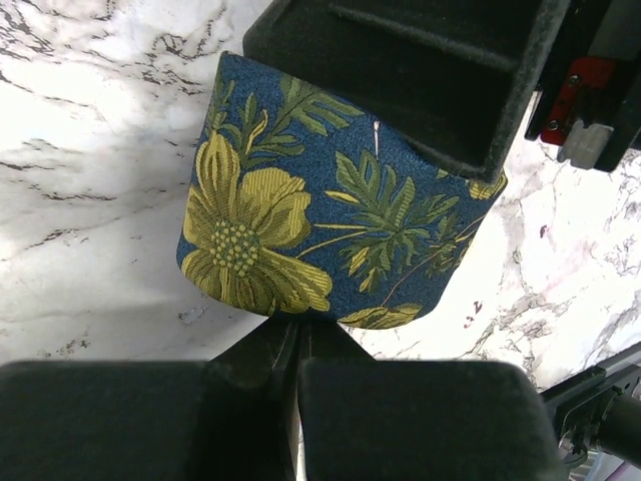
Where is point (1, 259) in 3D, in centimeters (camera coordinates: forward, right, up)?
(10.5, -8.7, -0.4)

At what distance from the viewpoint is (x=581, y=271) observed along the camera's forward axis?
0.325 meters

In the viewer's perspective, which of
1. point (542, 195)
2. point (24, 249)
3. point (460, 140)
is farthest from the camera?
point (542, 195)

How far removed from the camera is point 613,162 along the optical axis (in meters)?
0.072

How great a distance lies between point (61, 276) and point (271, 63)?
0.282 ft

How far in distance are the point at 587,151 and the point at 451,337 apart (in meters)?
0.179

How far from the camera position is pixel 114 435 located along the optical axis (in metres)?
0.030

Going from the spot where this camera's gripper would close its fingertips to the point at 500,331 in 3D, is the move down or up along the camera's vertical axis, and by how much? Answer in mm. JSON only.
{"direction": "down", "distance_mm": 40}

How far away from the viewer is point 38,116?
0.338ft

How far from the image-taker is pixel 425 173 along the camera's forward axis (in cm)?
9.1

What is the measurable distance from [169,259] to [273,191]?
5.9 cm

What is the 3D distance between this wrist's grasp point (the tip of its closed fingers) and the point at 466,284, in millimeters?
123

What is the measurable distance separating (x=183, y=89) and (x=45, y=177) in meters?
0.047

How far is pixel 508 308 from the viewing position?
26.7 centimetres

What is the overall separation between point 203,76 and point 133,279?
0.224 ft

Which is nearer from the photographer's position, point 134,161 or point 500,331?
point 134,161

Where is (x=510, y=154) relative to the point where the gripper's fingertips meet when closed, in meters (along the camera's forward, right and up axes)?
(0.081, 0.117, 0.072)

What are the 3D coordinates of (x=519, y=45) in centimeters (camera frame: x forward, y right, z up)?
(6.8, 3.4, 3.5)

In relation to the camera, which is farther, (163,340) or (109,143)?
(163,340)

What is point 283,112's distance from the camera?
0.086 metres

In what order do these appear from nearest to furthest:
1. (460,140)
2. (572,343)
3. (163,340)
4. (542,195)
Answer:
(460,140) → (163,340) → (542,195) → (572,343)

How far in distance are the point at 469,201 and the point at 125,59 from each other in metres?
0.103

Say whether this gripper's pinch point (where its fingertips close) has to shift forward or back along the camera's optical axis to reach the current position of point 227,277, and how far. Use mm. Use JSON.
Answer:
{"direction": "back", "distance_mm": 50}

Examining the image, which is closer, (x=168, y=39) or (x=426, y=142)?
(x=426, y=142)

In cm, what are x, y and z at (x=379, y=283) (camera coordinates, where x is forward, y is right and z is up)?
(10.2, 1.4, -1.0)

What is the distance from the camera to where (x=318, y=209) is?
3.59 inches

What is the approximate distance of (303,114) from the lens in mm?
86
